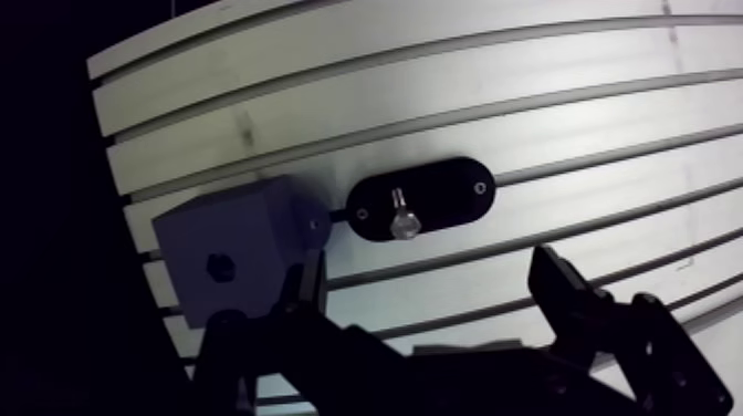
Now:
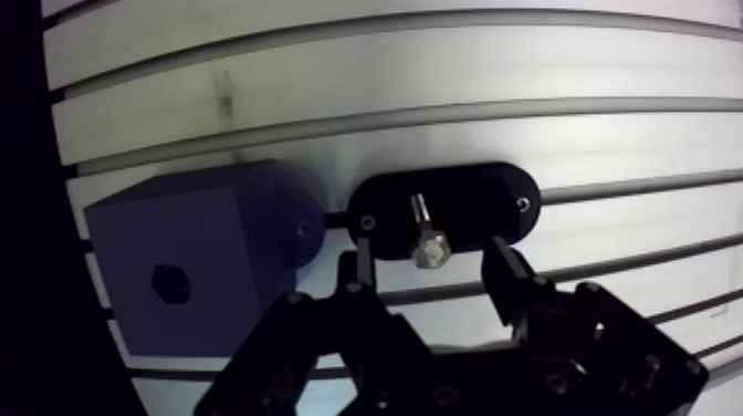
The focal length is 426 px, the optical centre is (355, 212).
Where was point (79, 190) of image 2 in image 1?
[134, 214]
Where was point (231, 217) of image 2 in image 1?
[261, 213]
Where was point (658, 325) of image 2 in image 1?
[623, 281]
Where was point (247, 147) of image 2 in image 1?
[266, 167]
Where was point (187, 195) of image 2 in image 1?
[229, 201]
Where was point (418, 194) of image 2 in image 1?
[397, 188]
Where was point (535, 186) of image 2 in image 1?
[489, 172]
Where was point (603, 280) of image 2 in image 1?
[563, 244]
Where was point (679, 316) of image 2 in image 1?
[643, 271]
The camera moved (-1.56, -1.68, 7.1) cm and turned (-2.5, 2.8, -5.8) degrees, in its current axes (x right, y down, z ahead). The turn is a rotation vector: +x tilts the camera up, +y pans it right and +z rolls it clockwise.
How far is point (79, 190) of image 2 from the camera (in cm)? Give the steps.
Match in image 1: (134, 214)
Lens distortion: too large to triangulate
Estimated depth ≈ 22.9 cm
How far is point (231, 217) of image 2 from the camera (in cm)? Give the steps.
Match in image 1: (261, 213)
Lens distortion: small
Corrected for the turn = (261, 213) rotated by (2.5, -2.8, 5.8) degrees = (240, 184)
Shift in y = 184 − 217 = -33 px
Pixels from centre = 184 − 212 = -28 px
Depth = (focal length × move down − pixels from centre × move ahead) ÷ shift = (426 × (-1.68) − (-28) × 7.1) ÷ (-33) = (-715.68 − (-198.8)) ÷ (-33) = -516.88 ÷ (-33) = 15.7 cm
